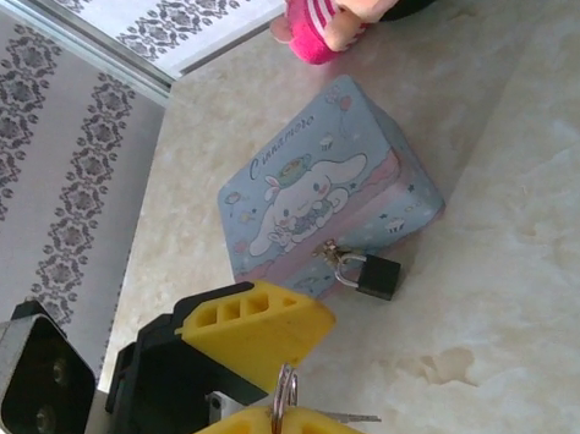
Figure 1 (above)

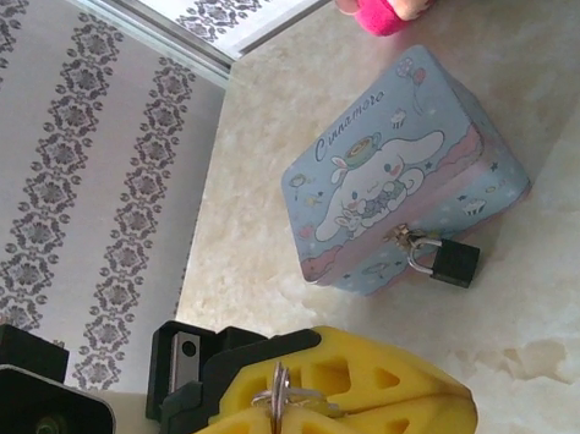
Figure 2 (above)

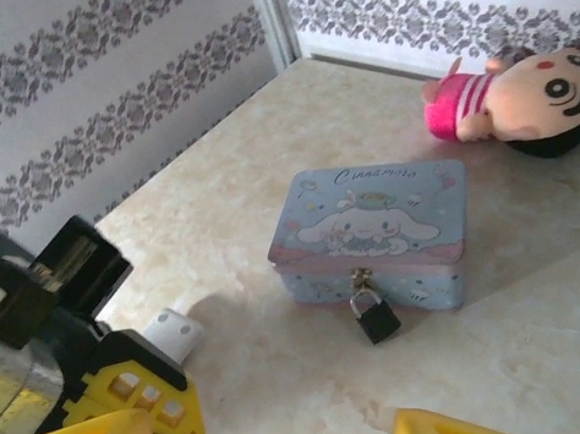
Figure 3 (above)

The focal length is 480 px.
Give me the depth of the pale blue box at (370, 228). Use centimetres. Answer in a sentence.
The scene depth at the pale blue box at (370, 228) is 44.1 centimetres.
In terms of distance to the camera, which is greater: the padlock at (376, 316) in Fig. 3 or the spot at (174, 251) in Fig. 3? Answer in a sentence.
Depth comparison of the padlock at (376, 316) in Fig. 3 and the spot at (174, 251) in Fig. 3: the farther is the spot at (174, 251) in Fig. 3.
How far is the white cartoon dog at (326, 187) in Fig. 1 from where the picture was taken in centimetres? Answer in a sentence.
By my estimate, the white cartoon dog at (326, 187) in Fig. 1 is 38.0 centimetres from the camera.
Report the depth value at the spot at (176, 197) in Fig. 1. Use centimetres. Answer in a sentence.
The spot at (176, 197) in Fig. 1 appears at a camera distance of 68.5 centimetres.
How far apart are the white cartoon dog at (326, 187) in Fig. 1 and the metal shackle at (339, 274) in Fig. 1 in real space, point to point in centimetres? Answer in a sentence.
The distance of the white cartoon dog at (326, 187) in Fig. 1 from the metal shackle at (339, 274) in Fig. 1 is about 7.0 centimetres.
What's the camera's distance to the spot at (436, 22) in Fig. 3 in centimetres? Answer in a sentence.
Relative to the camera, the spot at (436, 22) in Fig. 3 sits at a depth of 65.4 centimetres.
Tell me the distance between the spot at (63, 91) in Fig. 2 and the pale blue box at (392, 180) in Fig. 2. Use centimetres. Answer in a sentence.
The real-world distance between the spot at (63, 91) in Fig. 2 and the pale blue box at (392, 180) in Fig. 2 is approximately 55.3 centimetres.
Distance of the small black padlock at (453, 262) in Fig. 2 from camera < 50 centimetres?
yes
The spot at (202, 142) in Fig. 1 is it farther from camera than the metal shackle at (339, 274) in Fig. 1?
yes
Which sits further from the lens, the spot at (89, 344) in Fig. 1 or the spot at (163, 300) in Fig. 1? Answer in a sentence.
In terms of distance to the camera, between the spot at (163, 300) in Fig. 1 and the spot at (89, 344) in Fig. 1 the larger belongs to the spot at (89, 344) in Fig. 1.
